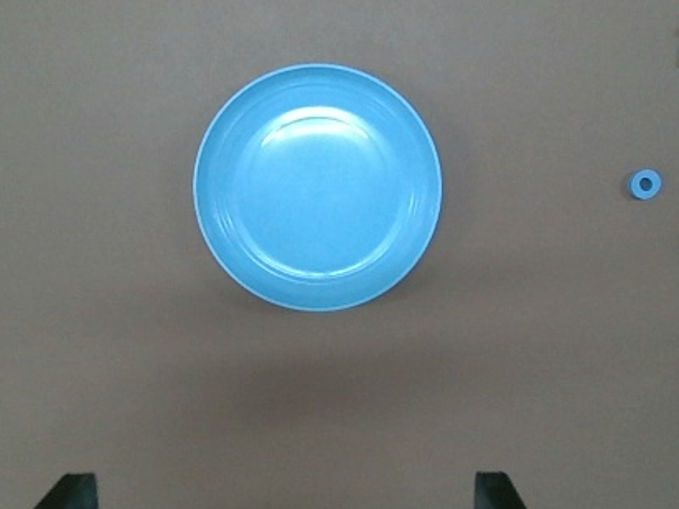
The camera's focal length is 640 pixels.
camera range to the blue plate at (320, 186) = 0.53 m
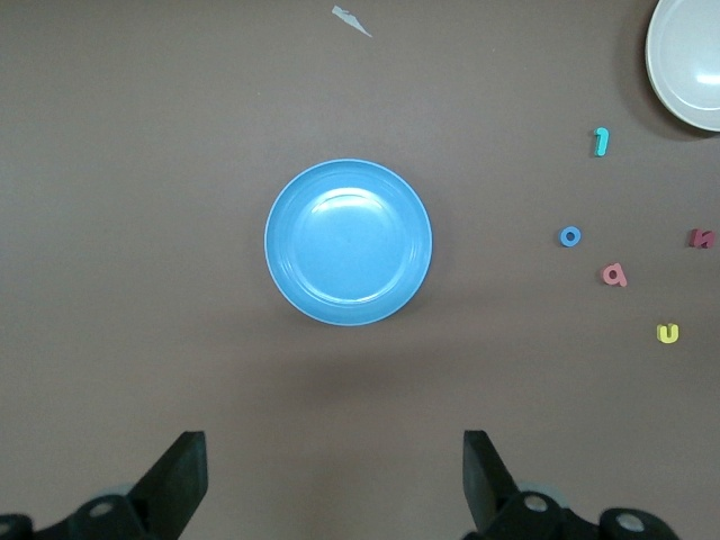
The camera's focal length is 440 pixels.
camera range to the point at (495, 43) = 0.51 m
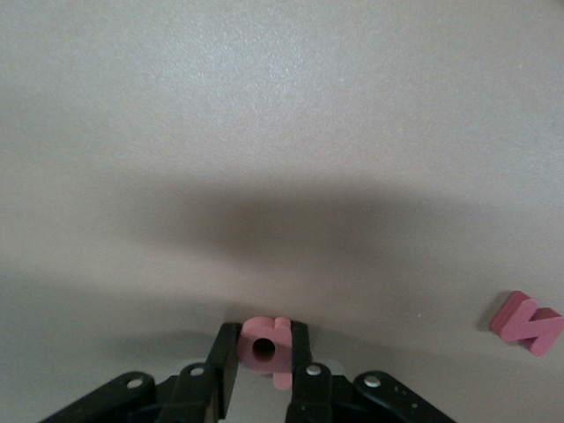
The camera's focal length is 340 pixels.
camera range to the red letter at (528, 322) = 0.15 m
